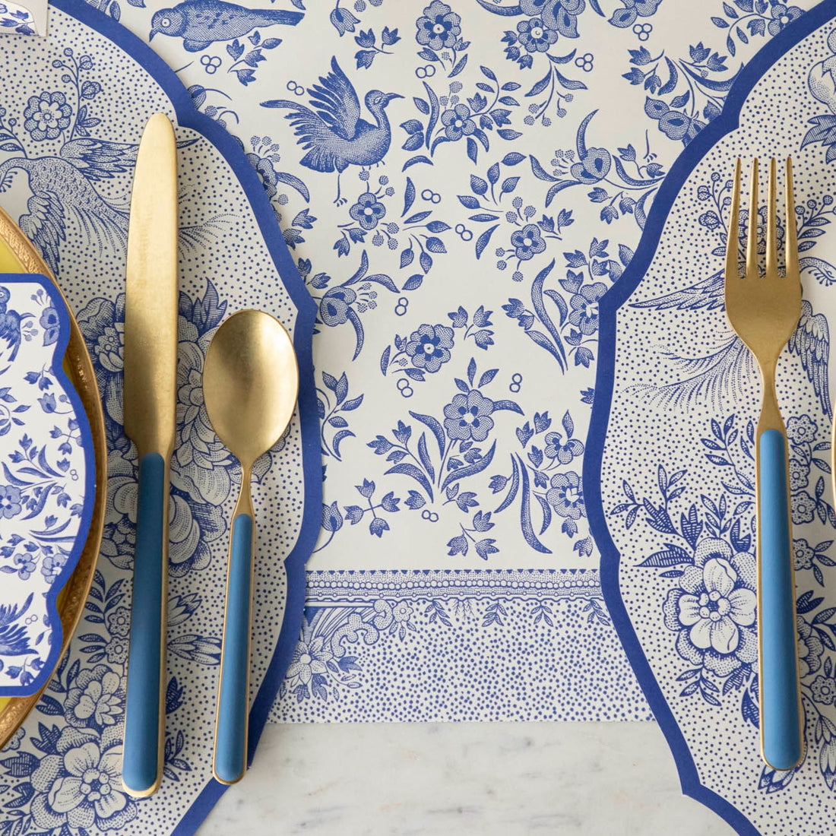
[request] What's the end-to-end length of the blue cutlery handle @ <777, 610>? No need to be exact.
[reply] 114 mm.
[request] How long do you think the gold fork is? No need to be exact.
[reply] 208 mm.
[request] What width must the gripper clear to close on the gold knife? No need to be exact.
[reply] 16 mm.
[request] What would a ruler say the gold knife is, lengthwise? No need to be exact.
[reply] 237 mm.
[request] What's the biggest dimension of the gold spoon? No need to be exact.
[reply] 166 mm.
